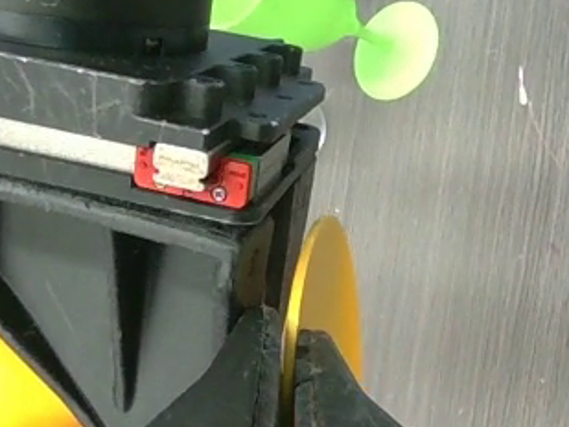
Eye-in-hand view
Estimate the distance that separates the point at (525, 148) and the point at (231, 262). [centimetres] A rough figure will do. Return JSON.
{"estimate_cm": 40}
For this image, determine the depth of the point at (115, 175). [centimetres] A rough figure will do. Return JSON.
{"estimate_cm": 13}
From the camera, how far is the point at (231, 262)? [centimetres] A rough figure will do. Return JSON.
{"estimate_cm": 14}
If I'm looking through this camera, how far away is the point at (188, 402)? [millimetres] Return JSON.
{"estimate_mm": 99}
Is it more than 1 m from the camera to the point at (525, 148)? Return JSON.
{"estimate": false}
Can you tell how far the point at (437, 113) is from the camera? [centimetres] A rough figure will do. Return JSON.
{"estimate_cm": 56}
